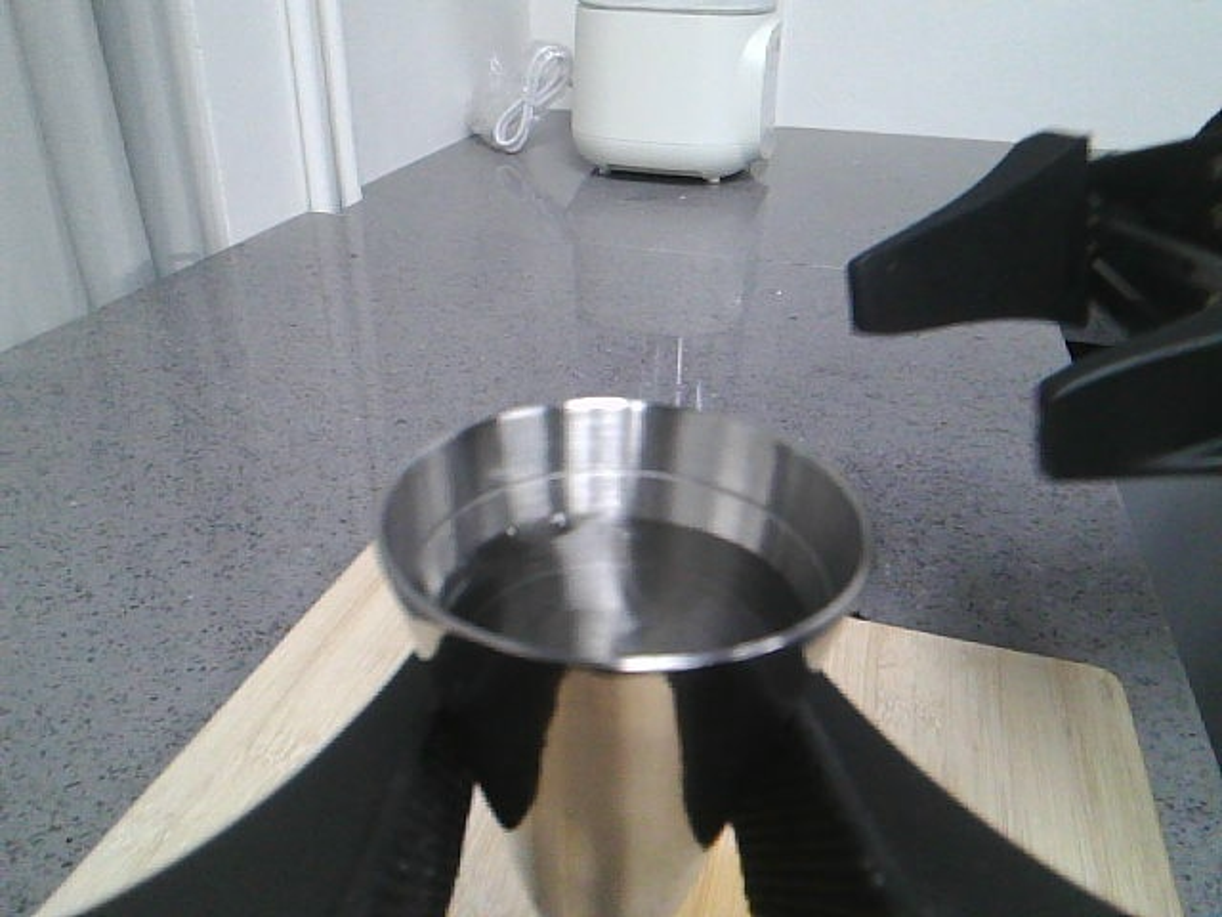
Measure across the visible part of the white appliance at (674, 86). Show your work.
Actual size ≈ 21.0 cm
Endpoints: (573, 80), (773, 92)
Size in the image = sqrt((773 - 573)^2 + (92 - 80)^2) = 200 px
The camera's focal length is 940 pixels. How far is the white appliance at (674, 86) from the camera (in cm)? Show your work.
Distance from the camera = focal length * actual size / size in the image = 940 * 21.0 / 200 = 98.7 cm
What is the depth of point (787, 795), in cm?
9.1
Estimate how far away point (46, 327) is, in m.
0.597
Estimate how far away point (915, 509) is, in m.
0.447
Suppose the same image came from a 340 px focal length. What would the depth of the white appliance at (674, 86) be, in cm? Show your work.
Distance from the camera = focal length * actual size / size in the image = 340 * 21.0 / 200 = 35.7 cm
